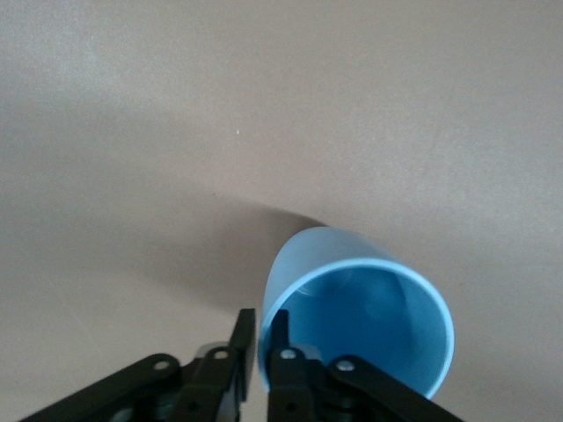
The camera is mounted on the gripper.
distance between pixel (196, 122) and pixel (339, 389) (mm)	168
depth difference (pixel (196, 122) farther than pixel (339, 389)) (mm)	103
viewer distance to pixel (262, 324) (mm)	125
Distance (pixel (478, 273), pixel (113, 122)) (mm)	262
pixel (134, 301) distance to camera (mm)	229
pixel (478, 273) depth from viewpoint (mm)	238
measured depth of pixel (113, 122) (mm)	206
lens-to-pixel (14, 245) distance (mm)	217
